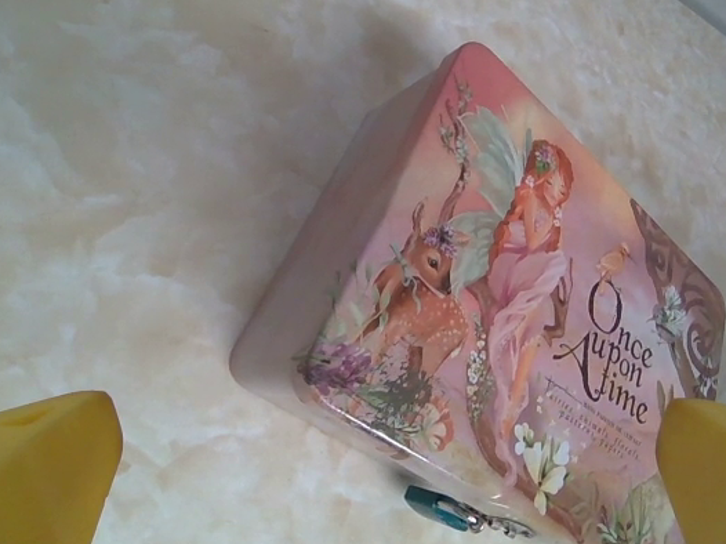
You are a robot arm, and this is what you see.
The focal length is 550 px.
> Give me the in-plane correction for aiming the gripper at the padlock @ [435, 507]. (Unit: mm) No need to be exact.
For a straight-on approach to the padlock @ [435, 507], shift the end effector 22 millimeters to the right and 156 millimeters down.
> Can you tell how far the padlock @ [435, 507] is from the camera in mm? No need to be exact.
Looking through the camera, the padlock @ [435, 507] is about 251 millimeters away.
